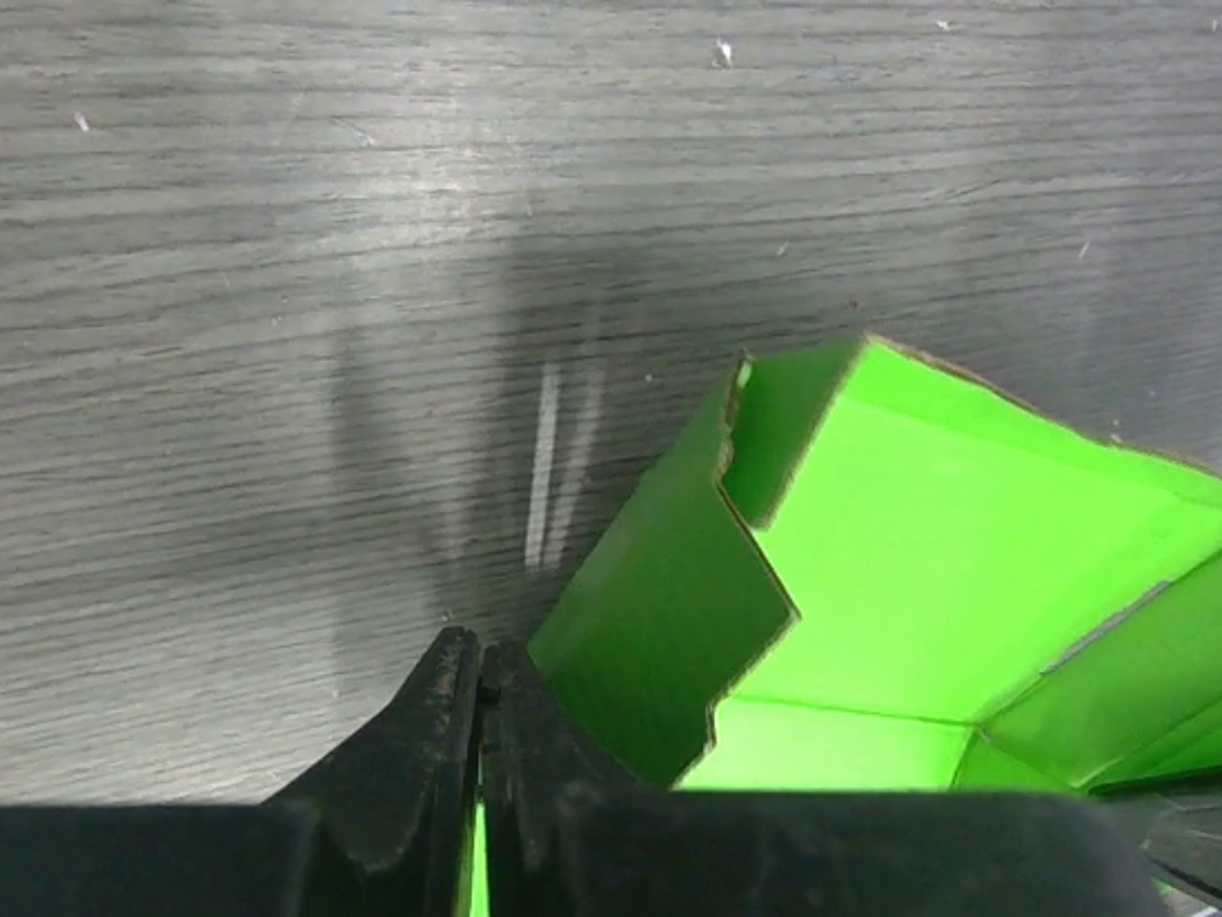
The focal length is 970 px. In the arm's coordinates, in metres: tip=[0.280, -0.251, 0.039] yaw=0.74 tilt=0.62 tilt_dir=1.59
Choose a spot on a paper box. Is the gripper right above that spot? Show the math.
Paper box: pixel (913, 590)
Going straight down, the gripper lands at: (418, 590)
Gap right in the picture ≈ 0.097 m
Gap up in the picture ≈ -0.010 m
Picture right, in the arm's axes = (cos(yaw), sin(yaw)) = (cos(0.74), sin(0.74)) = (0.738, 0.674)
Picture up, in the arm's axes = (-sin(yaw), cos(yaw)) = (-0.674, 0.738)
Move = gap right × picture right + gap up × picture up = 0.097 × (0.738, 0.674) + (-0.010) × (-0.674, 0.738) = (0.078, 0.058) m
Target = tip + move = (0.280, -0.251) + (0.078, 0.058) = (0.358, -0.193) m
Distance to move = √(0.078² + 0.058²) = 0.097 m
Lined up (within 0.02 m)? 0.097 ≥ 0.02, so no
